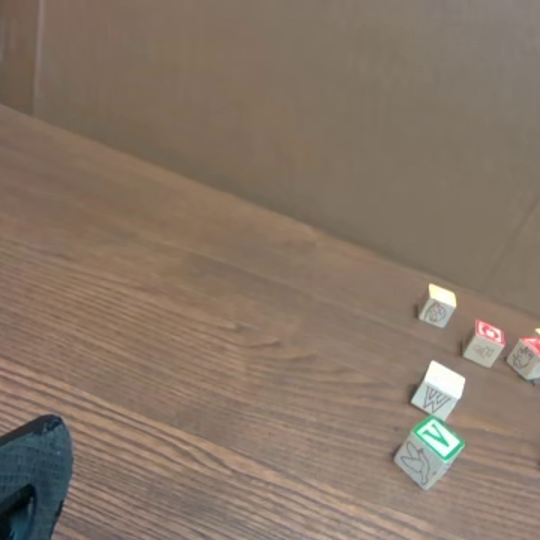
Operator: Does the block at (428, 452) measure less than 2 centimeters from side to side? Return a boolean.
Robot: false
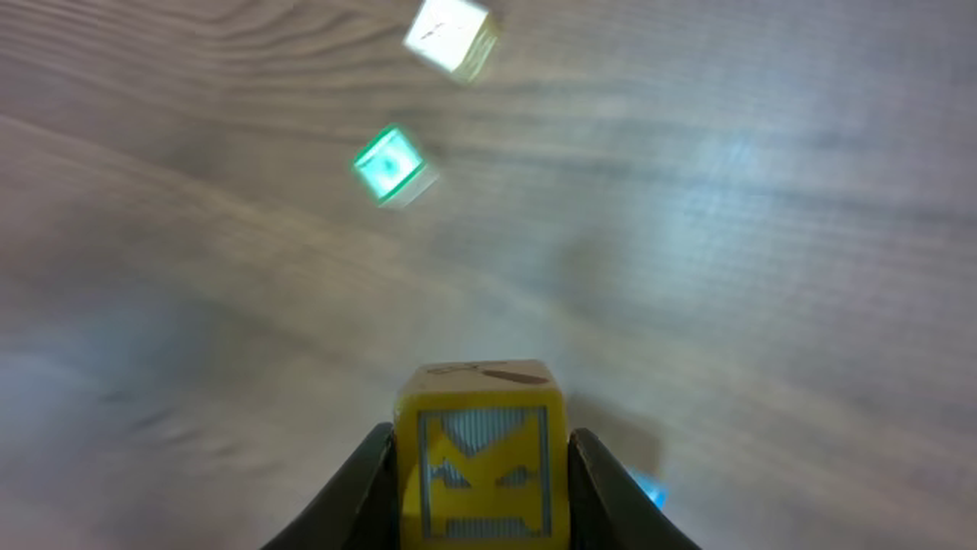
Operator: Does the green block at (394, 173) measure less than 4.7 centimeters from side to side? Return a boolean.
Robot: true
